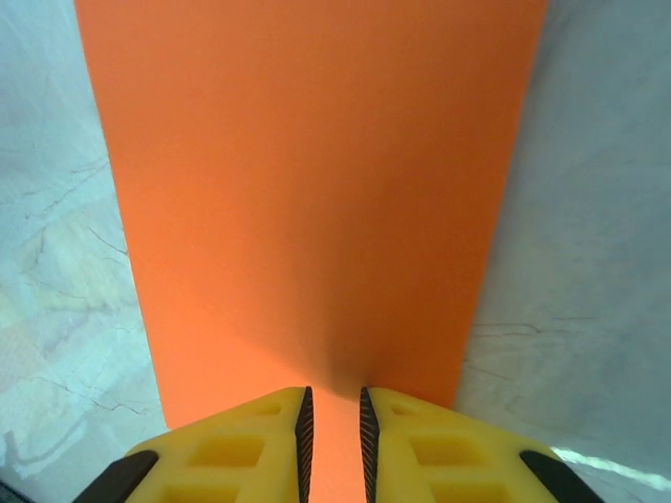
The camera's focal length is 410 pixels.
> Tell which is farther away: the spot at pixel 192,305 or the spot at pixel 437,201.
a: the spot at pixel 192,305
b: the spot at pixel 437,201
a
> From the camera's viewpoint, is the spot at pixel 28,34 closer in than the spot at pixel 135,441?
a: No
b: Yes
b
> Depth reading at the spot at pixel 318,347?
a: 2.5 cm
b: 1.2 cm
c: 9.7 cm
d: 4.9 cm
c
